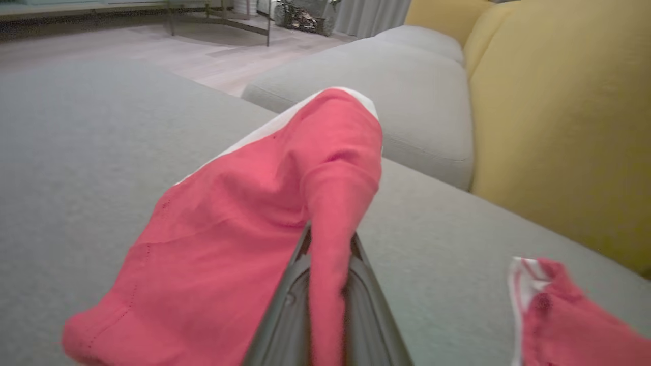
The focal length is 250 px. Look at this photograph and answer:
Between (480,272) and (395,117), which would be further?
(395,117)

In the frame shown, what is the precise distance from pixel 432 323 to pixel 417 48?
1390 millimetres

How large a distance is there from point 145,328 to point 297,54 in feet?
7.828

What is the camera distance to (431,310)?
7.22 inches

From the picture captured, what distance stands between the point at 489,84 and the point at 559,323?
2.761 ft

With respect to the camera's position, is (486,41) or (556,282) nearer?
(556,282)

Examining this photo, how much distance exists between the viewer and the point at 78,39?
1.481m

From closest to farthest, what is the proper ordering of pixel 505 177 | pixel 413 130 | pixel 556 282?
pixel 556 282, pixel 505 177, pixel 413 130

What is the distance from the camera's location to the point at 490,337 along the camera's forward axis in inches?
6.98

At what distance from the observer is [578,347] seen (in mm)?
152

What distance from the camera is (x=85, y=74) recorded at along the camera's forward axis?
377mm

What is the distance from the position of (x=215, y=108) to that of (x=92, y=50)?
1.755m

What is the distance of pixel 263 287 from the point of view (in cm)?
11.2

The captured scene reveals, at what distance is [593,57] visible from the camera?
321 mm

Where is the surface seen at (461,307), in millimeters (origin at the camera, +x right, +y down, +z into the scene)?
(104, 80, 191)

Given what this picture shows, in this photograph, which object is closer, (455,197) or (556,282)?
(556,282)

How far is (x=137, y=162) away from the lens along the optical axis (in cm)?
23.9

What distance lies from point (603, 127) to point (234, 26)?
249.4 cm

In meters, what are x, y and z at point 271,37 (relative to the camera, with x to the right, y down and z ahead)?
(-0.521, -1.576, 2.357)

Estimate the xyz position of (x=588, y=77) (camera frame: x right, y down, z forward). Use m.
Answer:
(0.359, -0.173, 0.322)

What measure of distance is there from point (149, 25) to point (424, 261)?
8.964ft

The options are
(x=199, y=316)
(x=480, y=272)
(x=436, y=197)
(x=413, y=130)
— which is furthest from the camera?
(x=413, y=130)

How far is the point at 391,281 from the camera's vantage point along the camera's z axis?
0.638ft
